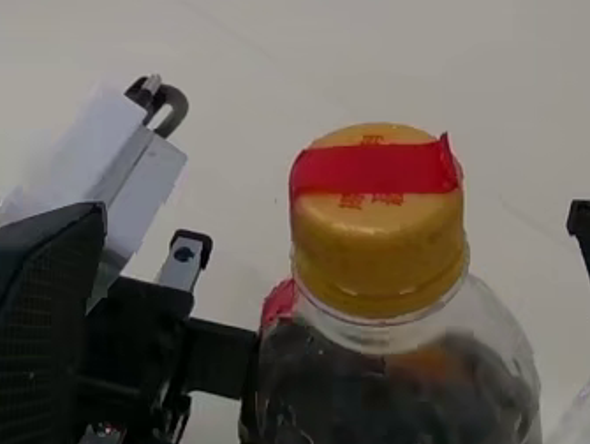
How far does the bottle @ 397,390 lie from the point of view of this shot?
12.2 cm
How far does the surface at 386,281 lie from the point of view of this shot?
10.6 cm
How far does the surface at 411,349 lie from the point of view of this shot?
11.9 cm
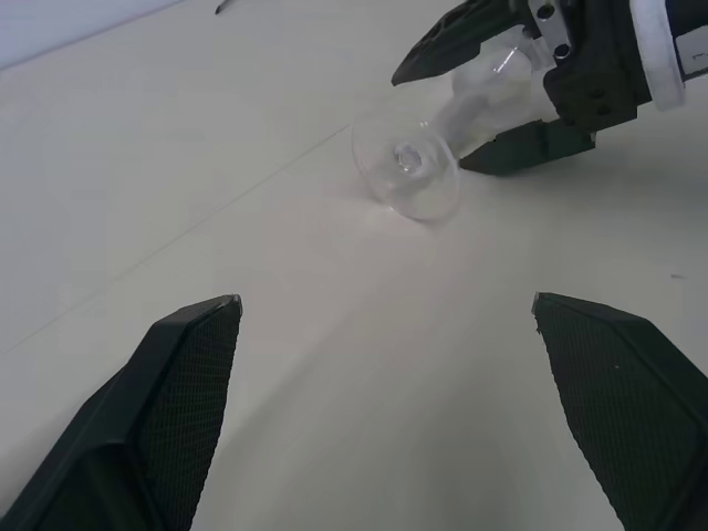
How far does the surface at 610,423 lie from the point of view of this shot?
7.4 cm
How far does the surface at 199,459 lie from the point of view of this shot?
7.5 cm
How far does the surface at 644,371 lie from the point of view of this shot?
6.6 cm
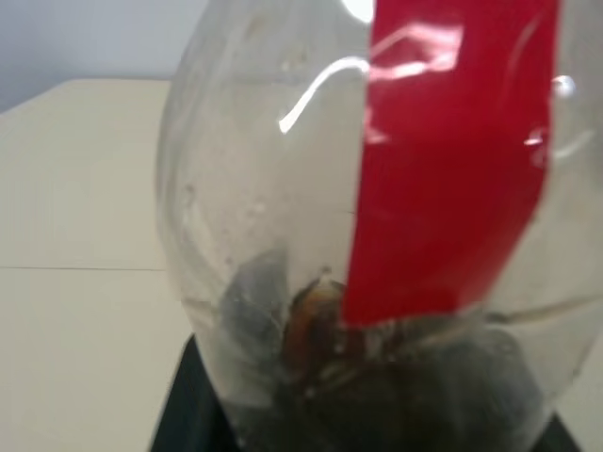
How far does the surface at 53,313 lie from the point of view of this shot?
17.9 cm
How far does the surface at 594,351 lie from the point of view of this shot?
15.6 cm
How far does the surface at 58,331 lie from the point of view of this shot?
17.0 cm
